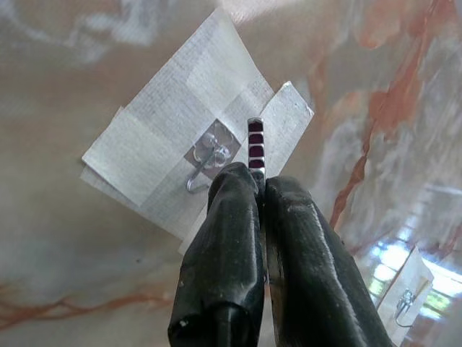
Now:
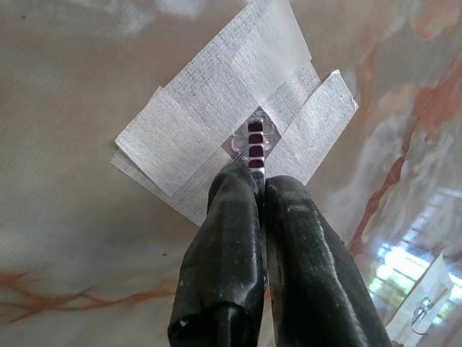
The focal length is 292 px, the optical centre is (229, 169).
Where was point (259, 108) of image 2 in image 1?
[216, 120]
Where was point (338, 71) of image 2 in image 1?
[289, 83]
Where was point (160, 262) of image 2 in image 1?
[135, 268]
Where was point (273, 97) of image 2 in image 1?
[229, 110]
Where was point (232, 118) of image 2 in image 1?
[191, 131]
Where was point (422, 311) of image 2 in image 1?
[405, 304]
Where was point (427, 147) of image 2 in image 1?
[387, 146]
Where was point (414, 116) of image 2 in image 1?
[371, 118]
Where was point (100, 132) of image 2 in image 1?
[68, 151]
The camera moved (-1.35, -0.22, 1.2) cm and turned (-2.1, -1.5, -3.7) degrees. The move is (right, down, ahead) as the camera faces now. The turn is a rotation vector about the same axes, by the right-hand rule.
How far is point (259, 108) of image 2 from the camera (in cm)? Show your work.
Same point in image 1: (216, 120)
Lens distortion: small
With the camera's turn undone = (216, 120) rotated by (2.1, 1.5, 3.7) degrees = (227, 108)
Parallax in x = 227 - 259 = -32 px
Pixels from centre = 227 - 229 = -2 px
Depth = (focal length * move right - pixels from centre * move ahead) / parallax = (292 * (-1.35) - (-2) * 1.2) / (-32) = (-394.2 - (-2.4)) / (-32) = -391.8 / (-32) = 12.2 cm
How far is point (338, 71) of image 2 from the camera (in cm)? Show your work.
Same point in image 1: (289, 83)
Lens distortion: small
With the camera's turn undone = (289, 83) rotated by (2.1, 1.5, 3.7) degrees = (304, 75)
Parallax in x = 304 - 338 = -34 px
Pixels from centre = 304 - 229 = 75 px
Depth = (focal length * move right - pixels from centre * move ahead) / parallax = (292 * (-1.35) - 75 * 1.2) / (-34) = (-394.2 - 90) / (-34) = -484.2 / (-34) = 14.2 cm
